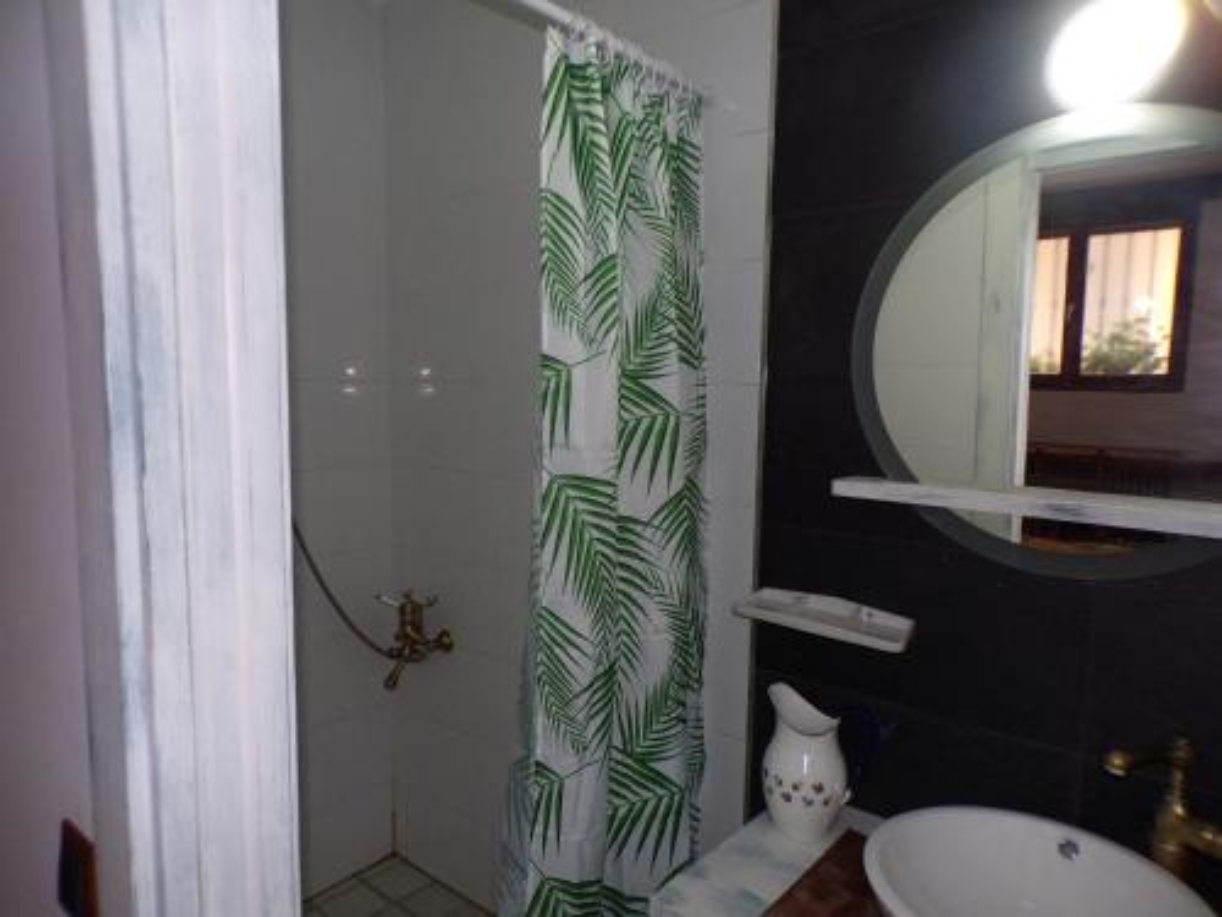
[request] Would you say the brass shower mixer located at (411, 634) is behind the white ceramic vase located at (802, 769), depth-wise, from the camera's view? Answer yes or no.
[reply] Yes.
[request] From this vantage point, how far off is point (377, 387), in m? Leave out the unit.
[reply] 1.92
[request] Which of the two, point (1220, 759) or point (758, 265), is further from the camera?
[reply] point (758, 265)
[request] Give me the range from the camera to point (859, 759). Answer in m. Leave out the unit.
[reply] 1.29
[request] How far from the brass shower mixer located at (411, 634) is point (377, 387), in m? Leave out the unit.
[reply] 0.53
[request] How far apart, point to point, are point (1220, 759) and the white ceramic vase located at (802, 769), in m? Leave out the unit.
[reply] 0.49
